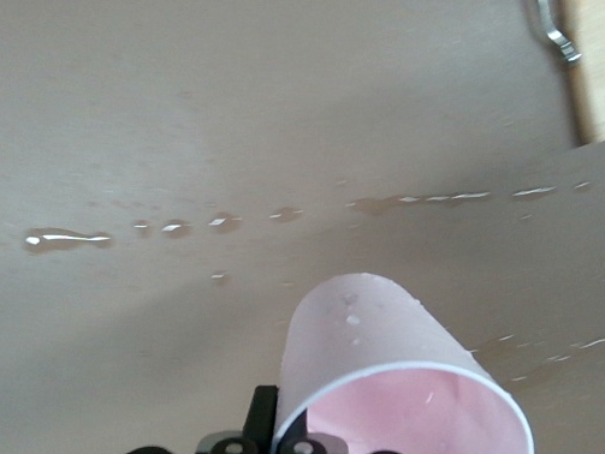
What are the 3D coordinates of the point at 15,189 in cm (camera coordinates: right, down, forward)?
(-20.9, -2.7, 34.2)

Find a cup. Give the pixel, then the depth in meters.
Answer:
[384,338], 0.134 meters

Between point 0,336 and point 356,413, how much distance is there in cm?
30.6

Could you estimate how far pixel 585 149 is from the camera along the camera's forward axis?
362mm

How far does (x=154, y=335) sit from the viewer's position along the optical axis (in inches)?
14.45

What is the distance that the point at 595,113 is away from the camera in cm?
34.1

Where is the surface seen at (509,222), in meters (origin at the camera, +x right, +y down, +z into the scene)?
(0.165, -0.003, 0.369)

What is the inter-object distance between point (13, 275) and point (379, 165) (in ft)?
0.95

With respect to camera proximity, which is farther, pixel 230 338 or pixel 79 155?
pixel 230 338

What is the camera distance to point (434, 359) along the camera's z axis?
0.388 ft

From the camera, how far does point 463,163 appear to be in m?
0.36

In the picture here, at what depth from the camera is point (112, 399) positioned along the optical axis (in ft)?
1.23

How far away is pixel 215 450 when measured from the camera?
115 millimetres

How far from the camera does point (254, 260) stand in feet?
1.19

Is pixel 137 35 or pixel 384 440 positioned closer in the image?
pixel 384 440

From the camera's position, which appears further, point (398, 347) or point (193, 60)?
point (193, 60)

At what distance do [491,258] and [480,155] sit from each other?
0.08 meters

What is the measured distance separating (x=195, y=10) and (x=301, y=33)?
0.244 feet
